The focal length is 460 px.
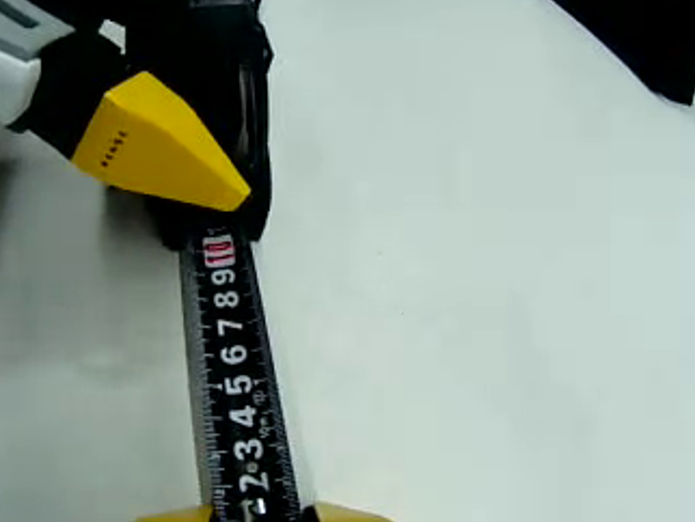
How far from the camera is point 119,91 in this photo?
0.102 m

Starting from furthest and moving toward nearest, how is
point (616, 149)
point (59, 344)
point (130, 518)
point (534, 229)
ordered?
point (616, 149) → point (534, 229) → point (59, 344) → point (130, 518)

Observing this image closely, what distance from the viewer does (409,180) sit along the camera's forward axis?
0.663ft

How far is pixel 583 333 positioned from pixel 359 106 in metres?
0.152

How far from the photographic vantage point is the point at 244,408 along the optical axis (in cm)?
12.1

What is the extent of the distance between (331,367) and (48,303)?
0.346 feet

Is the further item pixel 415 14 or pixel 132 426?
pixel 415 14

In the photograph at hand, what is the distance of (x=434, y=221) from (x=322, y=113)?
0.079m

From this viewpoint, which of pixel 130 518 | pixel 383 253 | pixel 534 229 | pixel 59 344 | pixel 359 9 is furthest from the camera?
pixel 359 9

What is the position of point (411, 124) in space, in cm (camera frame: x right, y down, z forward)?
(3.4, -6.9, 22.6)

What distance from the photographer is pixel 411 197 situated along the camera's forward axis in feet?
0.644

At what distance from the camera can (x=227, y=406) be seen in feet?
0.397

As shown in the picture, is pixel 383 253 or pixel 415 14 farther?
pixel 415 14

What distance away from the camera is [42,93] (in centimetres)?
9.4

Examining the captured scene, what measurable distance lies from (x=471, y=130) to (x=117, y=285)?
7.41 inches

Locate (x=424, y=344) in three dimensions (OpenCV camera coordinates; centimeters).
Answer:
(2.7, 2.8, 15.8)

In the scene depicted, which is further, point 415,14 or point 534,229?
point 415,14

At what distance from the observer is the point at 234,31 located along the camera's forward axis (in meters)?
0.122

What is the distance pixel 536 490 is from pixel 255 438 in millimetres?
98

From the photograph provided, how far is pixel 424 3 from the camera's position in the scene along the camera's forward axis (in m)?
0.328

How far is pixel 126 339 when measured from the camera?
14.0cm

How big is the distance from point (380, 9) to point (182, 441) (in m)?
0.313

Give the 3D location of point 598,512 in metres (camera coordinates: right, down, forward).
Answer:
(0.098, 0.087, 0.132)
